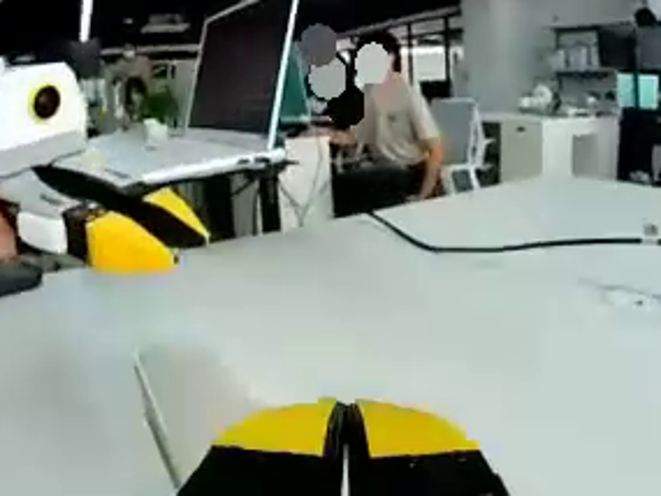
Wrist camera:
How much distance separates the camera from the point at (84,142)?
30.4 cm

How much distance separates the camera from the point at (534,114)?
342.5 cm

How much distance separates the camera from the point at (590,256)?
52.6 cm

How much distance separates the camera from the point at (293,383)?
33.4 cm

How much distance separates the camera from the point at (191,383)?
33.2 cm

